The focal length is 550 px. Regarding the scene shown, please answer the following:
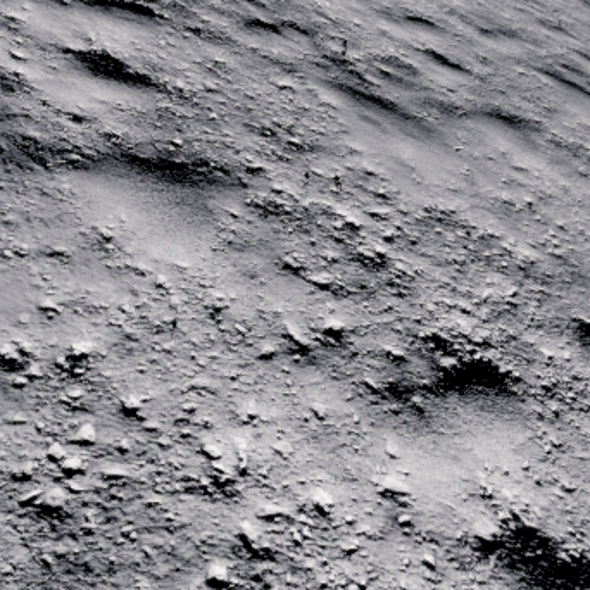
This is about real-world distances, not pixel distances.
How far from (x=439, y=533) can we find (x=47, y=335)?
1.93 m

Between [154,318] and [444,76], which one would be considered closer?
[154,318]

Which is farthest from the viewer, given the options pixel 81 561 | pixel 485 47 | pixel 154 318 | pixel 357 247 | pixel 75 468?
pixel 485 47

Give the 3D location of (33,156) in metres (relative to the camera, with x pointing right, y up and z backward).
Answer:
(-1.47, 0.77, -3.18)

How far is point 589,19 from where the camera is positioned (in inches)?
451

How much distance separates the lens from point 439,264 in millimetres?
3855

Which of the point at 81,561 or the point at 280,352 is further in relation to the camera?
the point at 280,352

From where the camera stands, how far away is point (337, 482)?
93.6 inches

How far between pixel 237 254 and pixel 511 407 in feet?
5.88

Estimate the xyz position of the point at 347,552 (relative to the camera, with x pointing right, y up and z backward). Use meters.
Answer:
(0.21, -1.05, -2.16)

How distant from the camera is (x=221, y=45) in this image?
195 inches

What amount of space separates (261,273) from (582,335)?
7.69 feet

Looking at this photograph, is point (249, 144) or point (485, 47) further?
point (485, 47)

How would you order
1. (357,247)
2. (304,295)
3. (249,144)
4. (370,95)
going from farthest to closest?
(370,95) → (249,144) → (357,247) → (304,295)

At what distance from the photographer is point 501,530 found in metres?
2.47

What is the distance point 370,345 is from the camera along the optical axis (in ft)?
10.0

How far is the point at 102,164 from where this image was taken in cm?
334

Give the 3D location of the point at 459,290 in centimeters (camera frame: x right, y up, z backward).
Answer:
(111, 2, -373)

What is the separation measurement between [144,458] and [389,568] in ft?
3.57

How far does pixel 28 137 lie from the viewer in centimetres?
328

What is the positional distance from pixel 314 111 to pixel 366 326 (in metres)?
2.35

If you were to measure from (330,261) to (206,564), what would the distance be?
6.54ft

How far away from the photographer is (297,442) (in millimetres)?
2458
